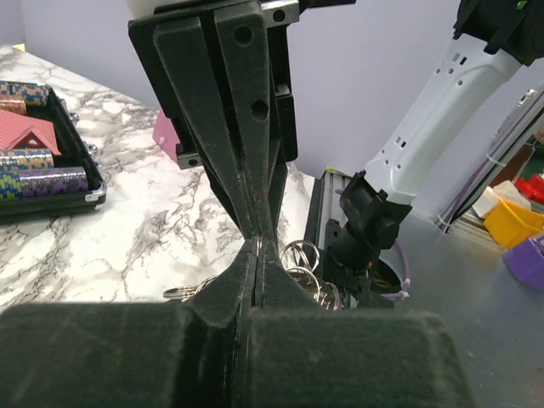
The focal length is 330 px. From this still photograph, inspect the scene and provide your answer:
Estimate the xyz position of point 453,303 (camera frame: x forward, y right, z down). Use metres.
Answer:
(0.550, 0.299, 0.160)

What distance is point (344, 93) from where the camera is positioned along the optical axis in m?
0.677

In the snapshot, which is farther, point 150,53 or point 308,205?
point 308,205

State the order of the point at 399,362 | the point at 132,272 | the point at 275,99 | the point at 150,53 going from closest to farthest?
the point at 399,362 → the point at 150,53 → the point at 275,99 → the point at 132,272

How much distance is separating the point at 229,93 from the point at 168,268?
0.977 ft

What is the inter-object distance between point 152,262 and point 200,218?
11.2 cm

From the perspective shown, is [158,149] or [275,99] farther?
[158,149]

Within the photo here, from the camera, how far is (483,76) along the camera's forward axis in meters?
0.336

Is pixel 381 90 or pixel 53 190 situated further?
pixel 381 90

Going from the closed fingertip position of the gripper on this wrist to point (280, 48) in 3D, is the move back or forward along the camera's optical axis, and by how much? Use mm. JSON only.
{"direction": "forward", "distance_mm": 29}

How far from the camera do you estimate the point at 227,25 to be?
0.132 metres

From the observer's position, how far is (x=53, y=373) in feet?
0.098

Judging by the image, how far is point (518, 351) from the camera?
514mm

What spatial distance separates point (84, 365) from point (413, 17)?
70.9 cm

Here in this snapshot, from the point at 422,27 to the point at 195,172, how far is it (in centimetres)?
48.1

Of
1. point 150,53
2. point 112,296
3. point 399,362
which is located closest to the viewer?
point 399,362

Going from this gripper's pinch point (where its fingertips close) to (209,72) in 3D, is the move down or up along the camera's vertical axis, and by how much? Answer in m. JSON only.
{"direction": "up", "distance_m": 0.077}

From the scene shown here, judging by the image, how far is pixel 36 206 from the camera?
1.200 feet

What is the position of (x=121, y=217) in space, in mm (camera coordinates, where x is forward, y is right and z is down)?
(435, -201, 12)

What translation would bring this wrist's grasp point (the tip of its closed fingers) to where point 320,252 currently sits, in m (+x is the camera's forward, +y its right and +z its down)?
(0.382, 0.079, 0.053)

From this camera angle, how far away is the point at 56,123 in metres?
0.496

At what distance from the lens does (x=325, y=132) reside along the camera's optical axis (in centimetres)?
72.8

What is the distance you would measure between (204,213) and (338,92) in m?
0.383

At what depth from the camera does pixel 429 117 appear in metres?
0.373

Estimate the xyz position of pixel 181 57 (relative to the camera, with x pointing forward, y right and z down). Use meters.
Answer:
(0.138, -0.039, -0.063)

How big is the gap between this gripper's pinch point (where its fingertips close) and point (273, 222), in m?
0.037

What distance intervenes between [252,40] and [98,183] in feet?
1.142
